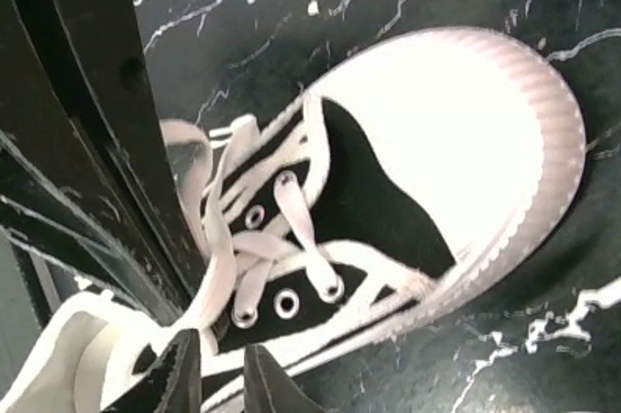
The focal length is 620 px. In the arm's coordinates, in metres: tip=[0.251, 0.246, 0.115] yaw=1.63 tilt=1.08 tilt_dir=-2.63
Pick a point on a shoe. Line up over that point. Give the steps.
Shoe: pixel (424, 166)
Where the gripper would land: (331, 343)
Offset right in the picture ≈ 0.030 m
Offset up in the picture ≈ 0.053 m
Picture right, in the arm's axes = (cos(yaw), sin(yaw)) = (cos(1.63), sin(1.63)) = (-0.059, 0.998)
Picture up, in the arm's axes = (-sin(yaw), cos(yaw)) = (-0.998, -0.059)
Move = offset right * picture right + offset up * picture up = 0.030 * (-0.059, 0.998) + 0.053 * (-0.998, -0.059) = (-0.055, 0.027) m
Target = tip + move = (0.251, 0.246) + (-0.055, 0.027) = (0.196, 0.273) m
Distance to move = sqrt((-0.055)^2 + 0.027^2) = 0.061 m
Lined up before moving (within 0.02 m)? 0.061 >= 0.02, so no
